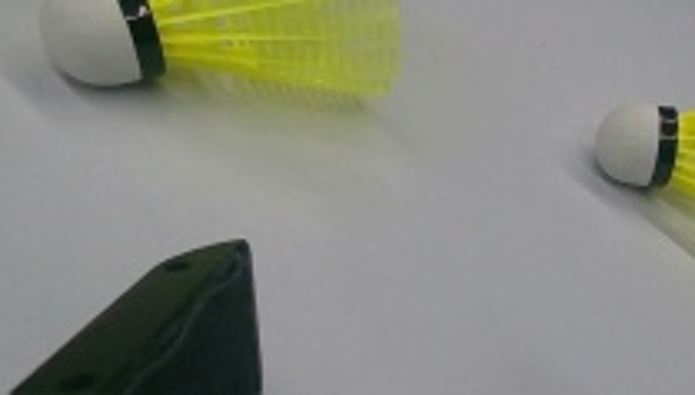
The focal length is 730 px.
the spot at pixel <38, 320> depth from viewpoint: 146 mm
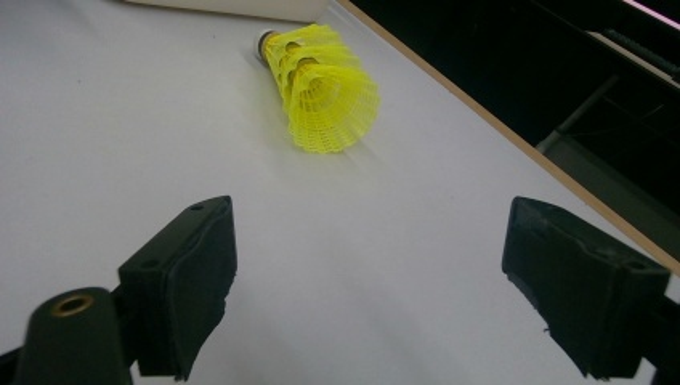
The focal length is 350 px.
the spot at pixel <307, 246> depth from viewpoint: 189 mm
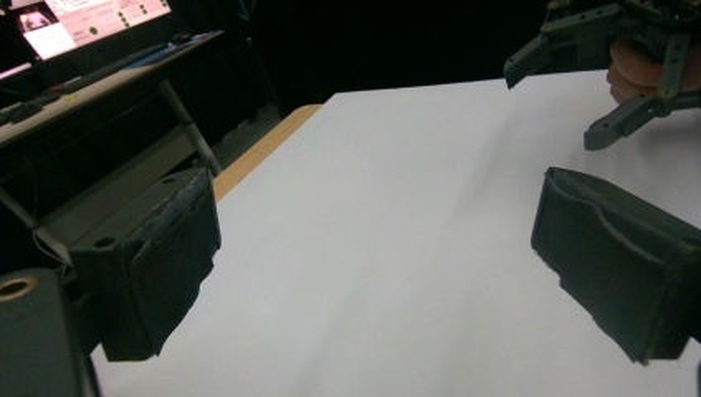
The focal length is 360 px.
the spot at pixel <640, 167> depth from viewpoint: 315 mm
